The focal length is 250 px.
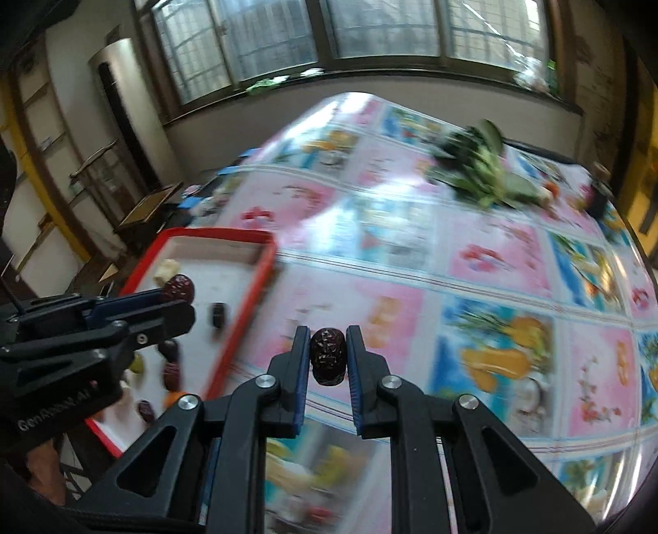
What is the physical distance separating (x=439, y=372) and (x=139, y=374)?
1.008ft

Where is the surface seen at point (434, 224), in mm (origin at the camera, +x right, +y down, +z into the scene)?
(135, -58, 291)

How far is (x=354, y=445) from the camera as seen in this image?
0.15 metres

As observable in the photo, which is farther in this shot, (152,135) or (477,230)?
(152,135)

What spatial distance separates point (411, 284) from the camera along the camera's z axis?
9.50 inches

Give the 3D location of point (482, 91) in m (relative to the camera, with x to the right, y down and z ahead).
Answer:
(0.720, -0.830, 0.779)

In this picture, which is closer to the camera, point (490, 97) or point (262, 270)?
point (262, 270)

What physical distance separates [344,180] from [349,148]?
0.248 feet

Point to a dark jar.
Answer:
[598, 201]

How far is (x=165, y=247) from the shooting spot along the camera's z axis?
0.33 metres

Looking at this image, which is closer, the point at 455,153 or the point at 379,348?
the point at 379,348

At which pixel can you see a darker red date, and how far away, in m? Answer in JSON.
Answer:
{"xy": [327, 355], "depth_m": 0.107}

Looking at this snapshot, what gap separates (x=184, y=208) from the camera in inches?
14.81

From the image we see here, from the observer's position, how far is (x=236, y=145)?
1.46 metres

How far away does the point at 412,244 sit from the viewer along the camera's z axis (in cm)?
27.6

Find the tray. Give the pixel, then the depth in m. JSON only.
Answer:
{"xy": [214, 236], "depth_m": 0.317}

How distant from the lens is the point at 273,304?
0.843 feet

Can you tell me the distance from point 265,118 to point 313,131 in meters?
1.12

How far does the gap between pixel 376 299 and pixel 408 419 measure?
18.0 cm

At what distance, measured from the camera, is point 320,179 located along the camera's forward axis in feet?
1.22
